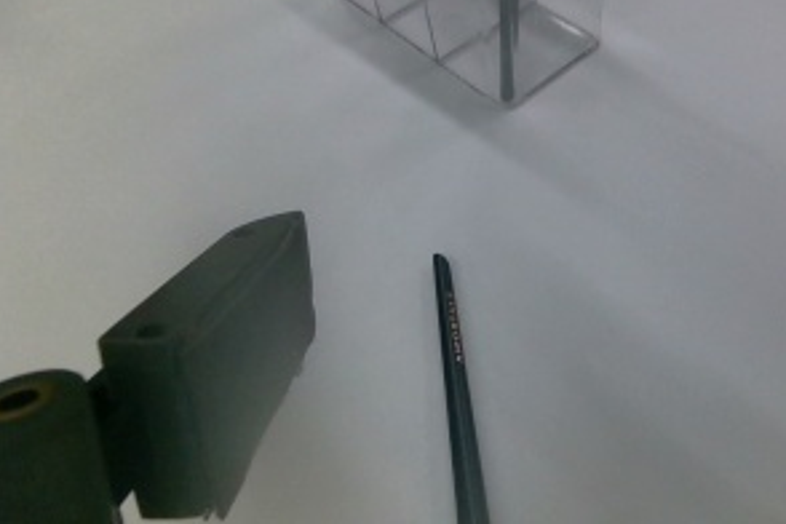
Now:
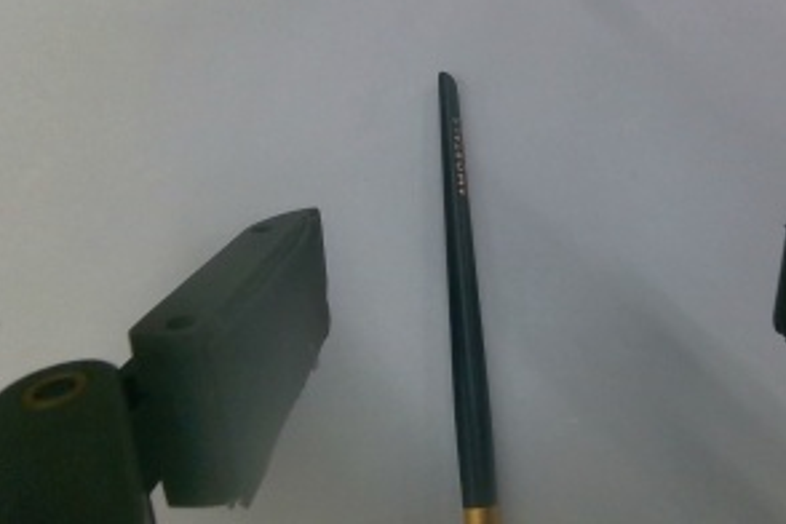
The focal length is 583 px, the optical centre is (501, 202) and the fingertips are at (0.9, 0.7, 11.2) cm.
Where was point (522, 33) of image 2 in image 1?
[502, 215]
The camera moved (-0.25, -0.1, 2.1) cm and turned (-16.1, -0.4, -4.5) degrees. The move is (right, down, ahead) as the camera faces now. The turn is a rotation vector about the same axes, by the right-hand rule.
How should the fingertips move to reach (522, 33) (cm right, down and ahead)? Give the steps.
In image 1: (502, 215)
Lens distortion: small, but the point shifts too little to triangulate reliably
Estimated depth ≈ 17.1 cm
Right of the camera = (x - centre x) · depth / focal length = (522 - 501) · 17.1 / 583 = 0.6 cm
Down from the camera = (y - centre y) · depth / focal length = (33 - 202) · 17.1 / 583 = -5.0 cm
Offset = (right, down, depth) - fingertips = (0.6, -5.0, 17.1) - (0.9, 0.7, 11.2) = (-0.3, -5.7, 5.9) cm
Between the fingers? no
